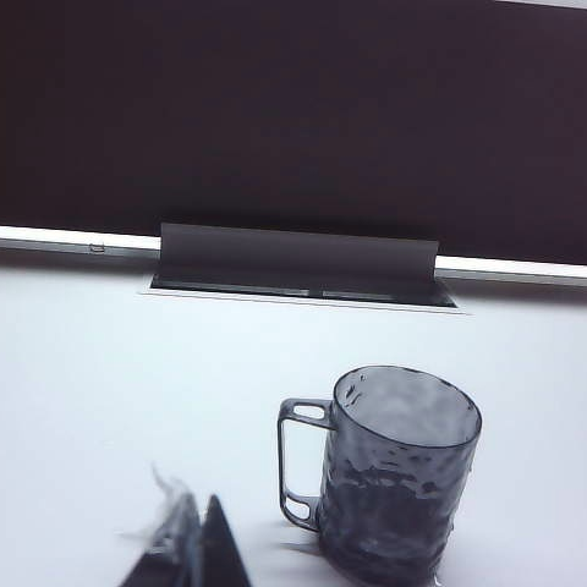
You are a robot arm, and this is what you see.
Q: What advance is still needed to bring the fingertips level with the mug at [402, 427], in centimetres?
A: About 19.6 centimetres.
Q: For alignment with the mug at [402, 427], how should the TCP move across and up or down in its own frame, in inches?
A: Right by 4.0 inches, down by 6.2 inches.
